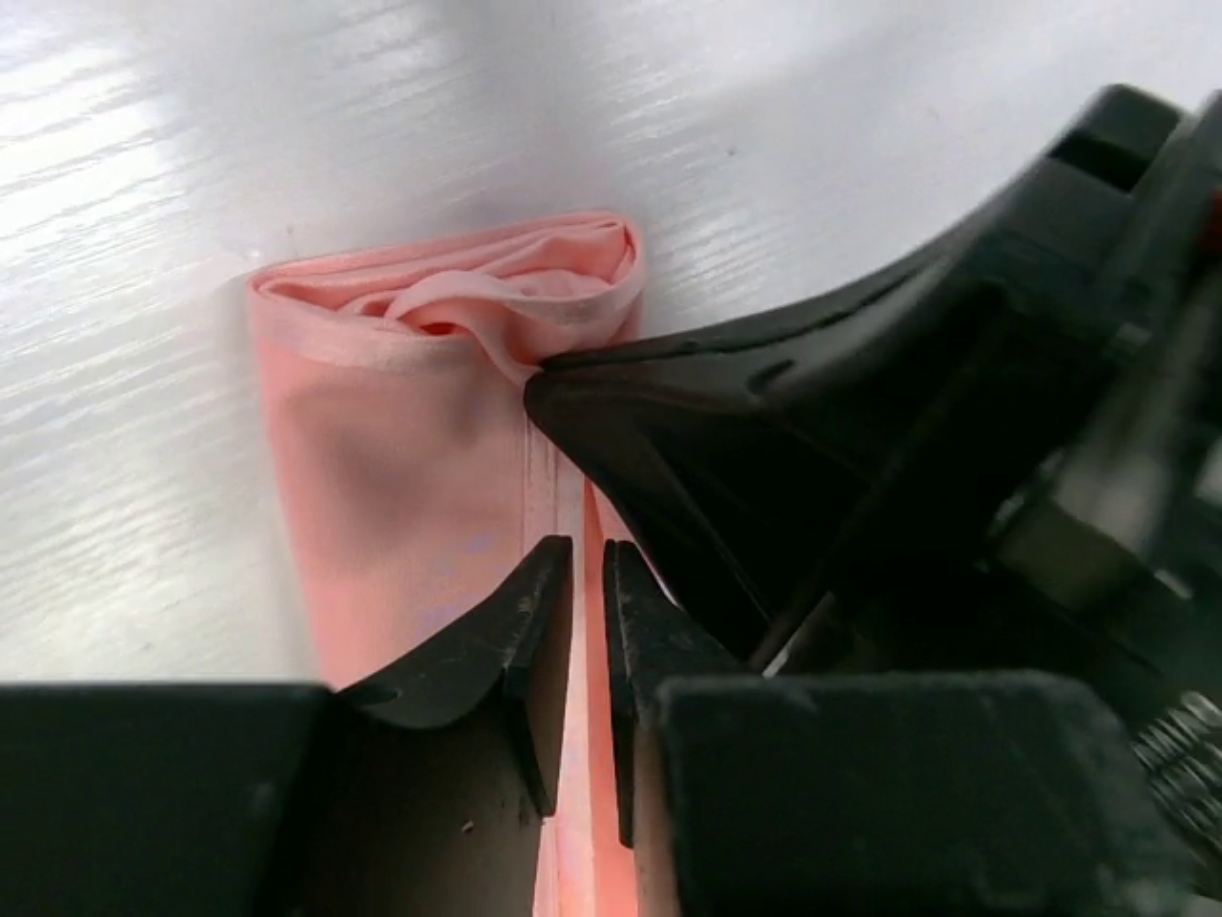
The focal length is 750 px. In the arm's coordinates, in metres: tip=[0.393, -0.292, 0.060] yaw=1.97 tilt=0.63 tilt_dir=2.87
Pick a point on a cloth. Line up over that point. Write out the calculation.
Cloth: pixel (417, 478)
Spot straight below the gripper: (530, 483)
Offset right in the image ≈ -0.026 m
Offset up in the image ≈ 0.005 m
Image right, in the arm's axes = (cos(yaw), sin(yaw)) = (cos(1.97), sin(1.97)) = (-0.389, 0.921)
Image up, in the arm's axes = (-sin(yaw), cos(yaw)) = (-0.921, -0.389)
Move = offset right * image right + offset up * image up = -0.026 * (-0.389, 0.921) + 0.005 * (-0.921, -0.389) = (0.006, -0.026) m
New position = tip + move = (0.393, -0.292) + (0.006, -0.026) = (0.399, -0.318) m
Distance to move = sqrt(0.006^2 + (-0.026)^2) = 0.027 m
Already lined up (within 0.02 m)? 0.027 >= 0.02, so no
